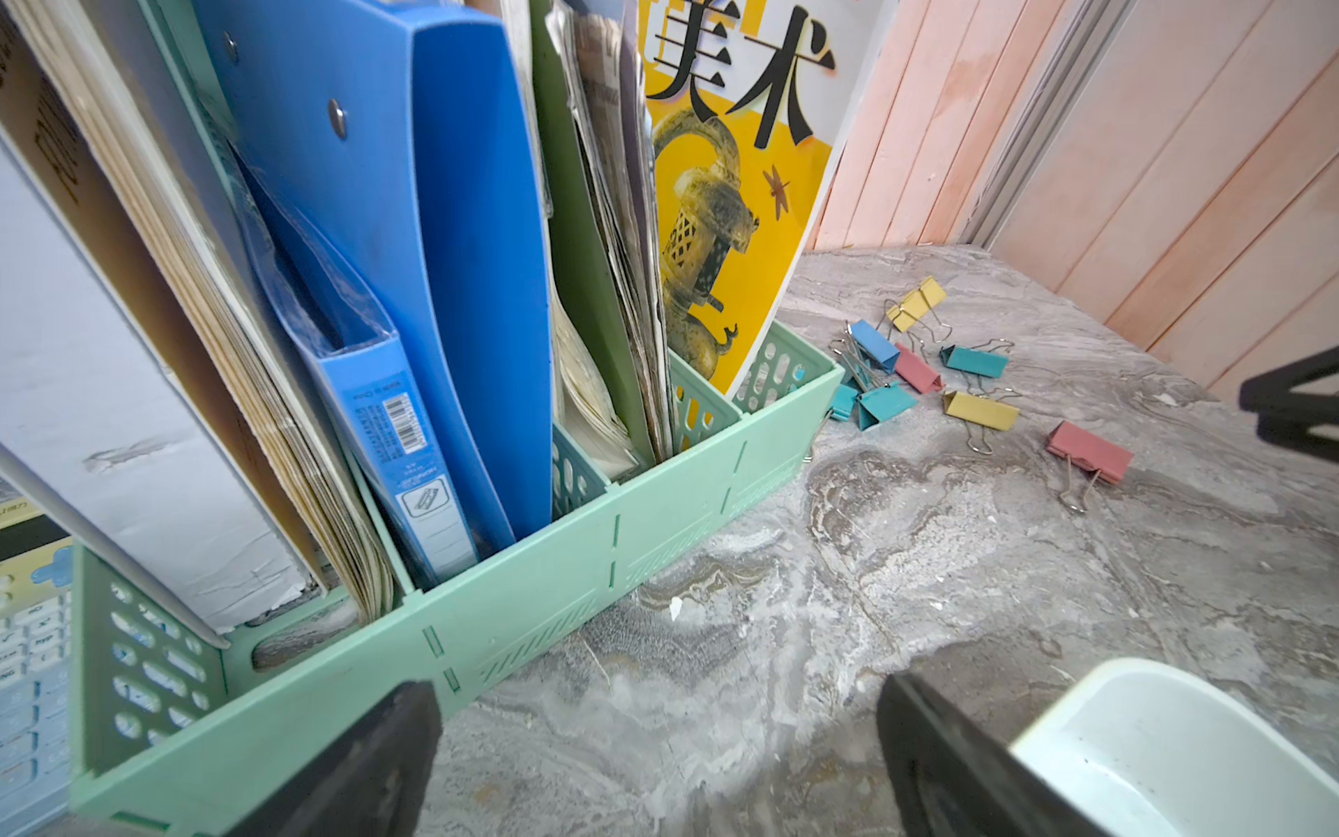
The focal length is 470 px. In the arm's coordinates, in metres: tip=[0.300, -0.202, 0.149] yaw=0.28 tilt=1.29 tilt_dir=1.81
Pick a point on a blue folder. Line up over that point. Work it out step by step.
Blue folder: at (471, 280)
Going straight down, the gripper lands at: (619, 825)
Error right in the image ≈ -0.061 m
Error up in the image ≈ 0.102 m
Image right, in the arm's axes = (cos(yaw), sin(yaw)) = (cos(0.28), sin(0.28)) = (0.961, 0.276)
Image up, in the arm's axes = (-sin(yaw), cos(yaw)) = (-0.276, 0.961)
Move = error right · image right + error up · image up = -0.061 · (0.961, 0.276) + 0.102 · (-0.276, 0.961) = (-0.087, 0.081) m
Target = tip + move = (0.300, -0.202) + (-0.087, 0.081) = (0.213, -0.121) m
Length of the move = √((-0.087)² + 0.081²) = 0.119 m
Lined up to begin with (within 0.02 m)? 0.119 ≥ 0.02, so no
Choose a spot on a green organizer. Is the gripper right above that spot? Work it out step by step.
Green organizer: at (192, 734)
Going straight down, the gripper lands at: (619, 825)
Error right in the image ≈ -0.119 m
Error up in the image ≈ 0.004 m
Image right, in the arm's axes = (cos(yaw), sin(yaw)) = (cos(0.28), sin(0.28)) = (0.961, 0.276)
Image up, in the arm's axes = (-sin(yaw), cos(yaw)) = (-0.276, 0.961)
Move = error right · image right + error up · image up = -0.119 · (0.961, 0.276) + 0.004 · (-0.276, 0.961) = (-0.115, -0.029) m
Target = tip + move = (0.300, -0.202) + (-0.115, -0.029) = (0.185, -0.231) m
Length of the move = √((-0.115)² + (-0.029)²) = 0.119 m
Lined up (within 0.02 m)? 0.119 ≥ 0.02, so no
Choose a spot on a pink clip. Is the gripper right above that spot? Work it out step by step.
Pink clip: at (1090, 451)
Going straight down, the gripper lands at: (619, 825)
Error right in the image ≈ 0.361 m
Error up in the image ≈ 0.223 m
Image right, in the arm's axes = (cos(yaw), sin(yaw)) = (cos(0.28), sin(0.28)) = (0.961, 0.276)
Image up, in the arm's axes = (-sin(yaw), cos(yaw)) = (-0.276, 0.961)
Move = error right · image right + error up · image up = 0.361 · (0.961, 0.276) + 0.223 · (-0.276, 0.961) = (0.285, 0.314) m
Target = tip + move = (0.300, -0.202) + (0.285, 0.314) = (0.585, 0.112) m
Length of the move = √(0.285² + 0.314²) = 0.424 m
Lined up (within 0.02 m)? 0.424 ≥ 0.02, so no
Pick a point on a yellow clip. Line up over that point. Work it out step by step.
Yellow clip: at (969, 408)
Going straight down, the gripper lands at: (619, 825)
Error right in the image ≈ 0.277 m
Error up in the image ≈ 0.261 m
Image right, in the arm's axes = (cos(yaw), sin(yaw)) = (cos(0.28), sin(0.28)) = (0.961, 0.276)
Image up, in the arm's axes = (-sin(yaw), cos(yaw)) = (-0.276, 0.961)
Move = error right · image right + error up · image up = 0.277 · (0.961, 0.276) + 0.261 · (-0.276, 0.961) = (0.194, 0.327) m
Target = tip + move = (0.300, -0.202) + (0.194, 0.327) = (0.494, 0.125) m
Length of the move = √(0.194² + 0.327²) = 0.380 m
Lined up to begin with (within 0.02 m)? 0.380 ≥ 0.02, so no
